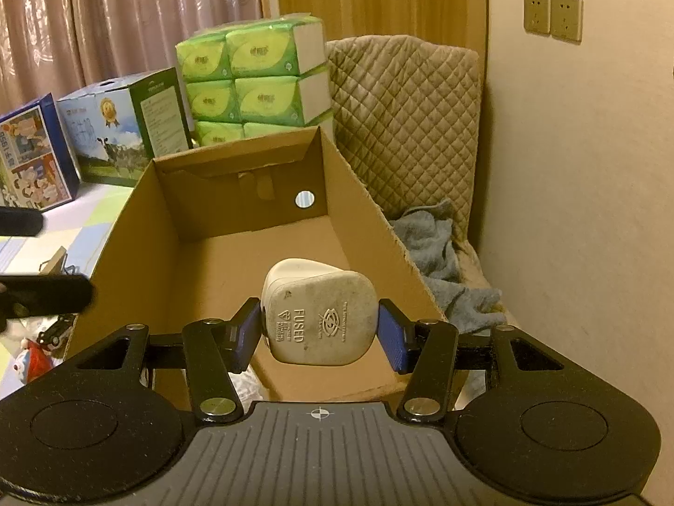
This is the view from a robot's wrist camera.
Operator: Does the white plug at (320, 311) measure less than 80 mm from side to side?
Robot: yep
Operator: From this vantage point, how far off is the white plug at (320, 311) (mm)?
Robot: 118 mm
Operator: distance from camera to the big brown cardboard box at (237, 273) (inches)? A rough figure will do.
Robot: 15 in
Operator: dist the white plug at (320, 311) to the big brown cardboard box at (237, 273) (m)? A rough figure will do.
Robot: 0.29 m
